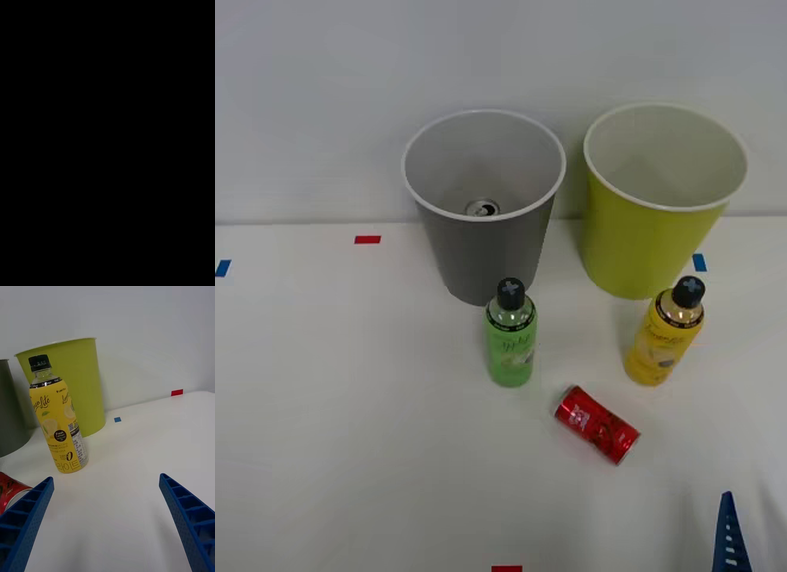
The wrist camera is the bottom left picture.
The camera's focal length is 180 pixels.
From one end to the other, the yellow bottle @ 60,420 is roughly 20 centimeters.
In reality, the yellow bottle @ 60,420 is 6 centimeters wide.
